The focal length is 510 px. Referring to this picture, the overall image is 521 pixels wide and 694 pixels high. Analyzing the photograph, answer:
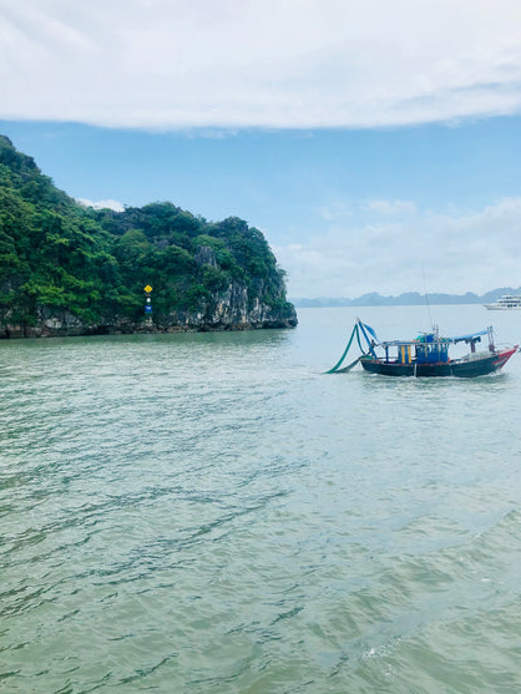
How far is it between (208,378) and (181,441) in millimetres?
12609

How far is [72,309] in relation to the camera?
62.6 m

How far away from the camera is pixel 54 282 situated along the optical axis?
61896 millimetres

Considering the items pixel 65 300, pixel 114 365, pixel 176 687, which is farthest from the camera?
pixel 65 300

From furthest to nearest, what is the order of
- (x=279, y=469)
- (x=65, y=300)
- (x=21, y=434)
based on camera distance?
(x=65, y=300) → (x=21, y=434) → (x=279, y=469)

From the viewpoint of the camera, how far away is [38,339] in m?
57.2

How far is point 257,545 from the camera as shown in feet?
25.0

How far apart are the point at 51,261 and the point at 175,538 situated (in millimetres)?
61129

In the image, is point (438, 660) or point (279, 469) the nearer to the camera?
point (438, 660)

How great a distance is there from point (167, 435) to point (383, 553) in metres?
8.42

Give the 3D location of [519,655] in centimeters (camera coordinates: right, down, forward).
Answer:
(261, 312, 525)

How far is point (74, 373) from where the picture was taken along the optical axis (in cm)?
2756

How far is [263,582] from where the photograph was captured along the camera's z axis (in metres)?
6.57

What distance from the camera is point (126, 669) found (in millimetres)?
4965

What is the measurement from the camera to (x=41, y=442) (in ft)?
44.2

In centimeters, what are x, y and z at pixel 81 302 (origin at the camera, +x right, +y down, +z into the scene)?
(-2225, -558, 6337)

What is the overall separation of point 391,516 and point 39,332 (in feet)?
194

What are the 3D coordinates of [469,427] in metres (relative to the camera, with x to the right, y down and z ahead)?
(6.18, 2.40, 15.32)

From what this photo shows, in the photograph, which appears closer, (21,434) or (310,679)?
(310,679)

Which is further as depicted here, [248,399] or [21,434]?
[248,399]

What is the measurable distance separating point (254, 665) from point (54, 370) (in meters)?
26.2

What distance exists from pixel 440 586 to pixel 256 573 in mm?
2330

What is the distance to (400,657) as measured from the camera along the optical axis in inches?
203
